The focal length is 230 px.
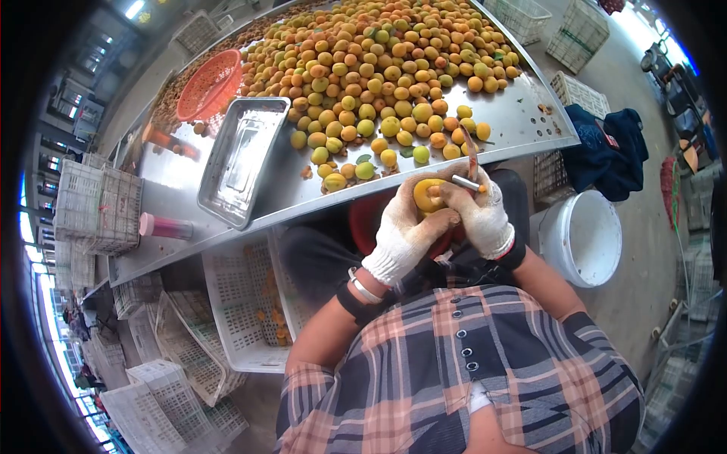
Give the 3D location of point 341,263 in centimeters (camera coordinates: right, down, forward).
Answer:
(-6.8, 6.9, 44.8)

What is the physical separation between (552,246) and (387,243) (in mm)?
603

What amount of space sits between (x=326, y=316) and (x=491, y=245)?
235 mm

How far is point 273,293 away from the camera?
90.6 cm

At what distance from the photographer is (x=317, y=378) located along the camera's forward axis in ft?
0.814

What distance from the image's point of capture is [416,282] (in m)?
0.364

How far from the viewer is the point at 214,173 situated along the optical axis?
0.559 metres

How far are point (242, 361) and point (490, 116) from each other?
45.80 inches

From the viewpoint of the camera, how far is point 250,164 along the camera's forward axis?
0.544 m

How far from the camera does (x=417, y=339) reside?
0.226m

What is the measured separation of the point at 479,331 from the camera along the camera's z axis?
20.9cm

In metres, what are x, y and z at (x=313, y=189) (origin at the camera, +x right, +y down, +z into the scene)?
(-0.150, -0.092, 0.538)

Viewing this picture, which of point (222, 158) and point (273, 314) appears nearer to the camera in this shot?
point (222, 158)

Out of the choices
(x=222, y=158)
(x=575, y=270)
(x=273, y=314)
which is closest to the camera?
(x=575, y=270)

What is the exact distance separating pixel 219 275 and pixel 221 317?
0.175 metres

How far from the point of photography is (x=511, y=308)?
21.8 cm

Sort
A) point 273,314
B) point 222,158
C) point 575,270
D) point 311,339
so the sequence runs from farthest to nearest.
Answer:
1. point 273,314
2. point 222,158
3. point 575,270
4. point 311,339

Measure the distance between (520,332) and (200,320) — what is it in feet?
3.924

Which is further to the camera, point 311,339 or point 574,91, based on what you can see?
point 574,91

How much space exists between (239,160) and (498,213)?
639 mm

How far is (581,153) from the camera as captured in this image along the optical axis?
44.4 cm

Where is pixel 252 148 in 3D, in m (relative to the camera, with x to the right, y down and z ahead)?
(-0.340, -0.220, 0.544)
